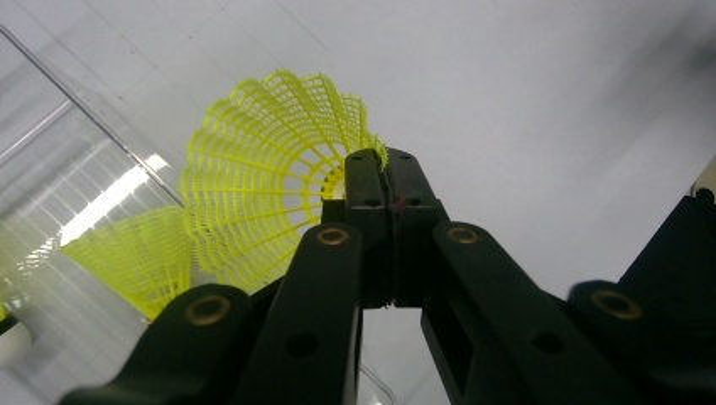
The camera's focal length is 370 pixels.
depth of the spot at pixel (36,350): 8.4 inches
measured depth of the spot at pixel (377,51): 10.2 inches
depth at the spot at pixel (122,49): 9.2 inches
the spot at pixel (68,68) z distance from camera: 9.0 inches
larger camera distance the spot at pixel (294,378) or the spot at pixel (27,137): The spot at pixel (27,137)
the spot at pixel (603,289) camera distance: 2.5 inches
